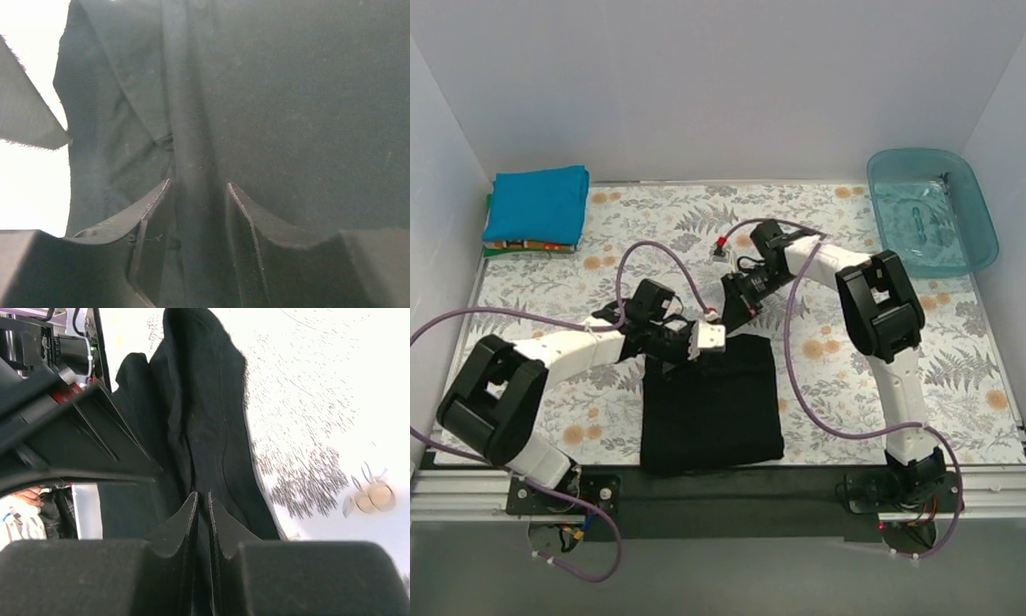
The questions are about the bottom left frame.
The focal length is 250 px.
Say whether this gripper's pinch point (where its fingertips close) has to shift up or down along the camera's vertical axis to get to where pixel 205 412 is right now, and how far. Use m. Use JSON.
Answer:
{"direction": "up", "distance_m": 0.060}

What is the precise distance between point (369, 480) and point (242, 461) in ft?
0.251

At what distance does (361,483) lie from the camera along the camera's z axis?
0.380ft

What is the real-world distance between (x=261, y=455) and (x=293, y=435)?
2.6 cm

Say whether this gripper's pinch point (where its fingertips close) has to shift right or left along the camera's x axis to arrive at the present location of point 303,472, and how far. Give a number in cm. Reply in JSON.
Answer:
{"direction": "right", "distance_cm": 5.6}

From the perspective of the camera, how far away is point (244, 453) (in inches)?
6.72

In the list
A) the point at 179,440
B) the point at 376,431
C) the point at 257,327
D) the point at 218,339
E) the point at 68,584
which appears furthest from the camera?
the point at 179,440

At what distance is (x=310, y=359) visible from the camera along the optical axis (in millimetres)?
130

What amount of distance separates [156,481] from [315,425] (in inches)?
5.93

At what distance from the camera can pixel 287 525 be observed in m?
0.151

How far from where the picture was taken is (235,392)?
172 mm

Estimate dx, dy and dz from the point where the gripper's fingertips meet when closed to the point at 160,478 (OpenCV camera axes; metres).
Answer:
(-0.040, -0.006, 0.083)

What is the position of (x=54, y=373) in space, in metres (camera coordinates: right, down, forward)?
(-0.094, -0.057, 0.156)

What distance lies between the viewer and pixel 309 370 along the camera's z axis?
131mm

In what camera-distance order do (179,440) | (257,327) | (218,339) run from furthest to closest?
(179,440) > (218,339) > (257,327)

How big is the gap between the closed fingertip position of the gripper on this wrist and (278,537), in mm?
54

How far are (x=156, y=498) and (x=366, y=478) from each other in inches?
6.85

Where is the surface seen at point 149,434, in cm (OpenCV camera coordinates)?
(-5.2, -2.9, 23.4)

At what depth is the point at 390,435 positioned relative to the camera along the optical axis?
0.345ft

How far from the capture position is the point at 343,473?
12.2 centimetres

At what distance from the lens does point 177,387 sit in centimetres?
21.1

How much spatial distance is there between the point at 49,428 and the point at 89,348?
332mm

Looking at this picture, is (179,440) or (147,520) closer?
(179,440)

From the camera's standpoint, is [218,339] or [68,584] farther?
[218,339]

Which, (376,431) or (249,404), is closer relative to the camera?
(376,431)

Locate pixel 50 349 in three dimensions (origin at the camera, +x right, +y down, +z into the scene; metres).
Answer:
(-0.242, -0.179, 0.388)
